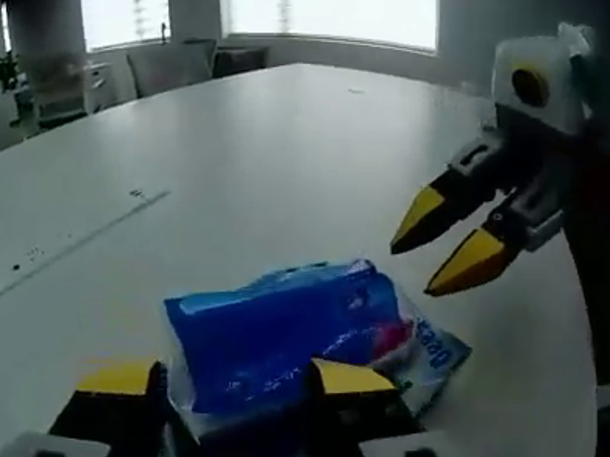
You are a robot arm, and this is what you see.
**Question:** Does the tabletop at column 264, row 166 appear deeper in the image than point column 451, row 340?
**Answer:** Yes

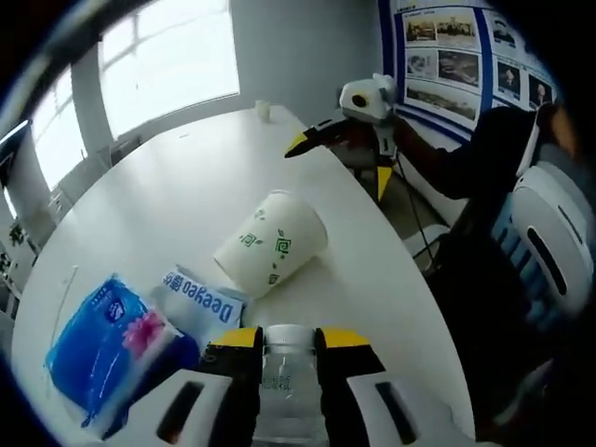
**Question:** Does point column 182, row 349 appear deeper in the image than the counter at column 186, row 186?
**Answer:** No

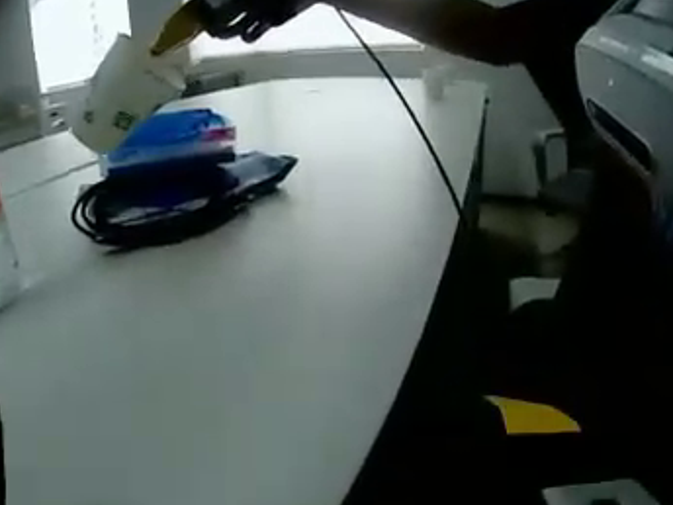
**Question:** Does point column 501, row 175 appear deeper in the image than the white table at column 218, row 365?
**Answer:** Yes

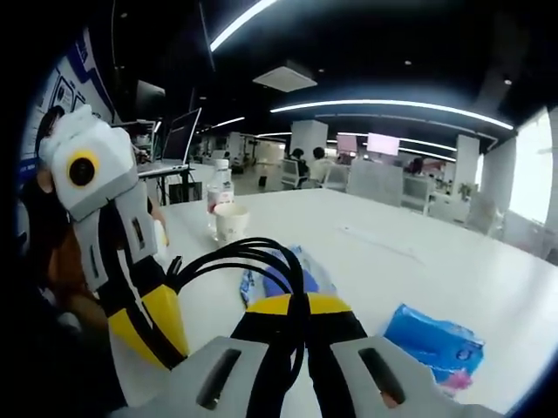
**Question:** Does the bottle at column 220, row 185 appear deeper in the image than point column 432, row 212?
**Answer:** No

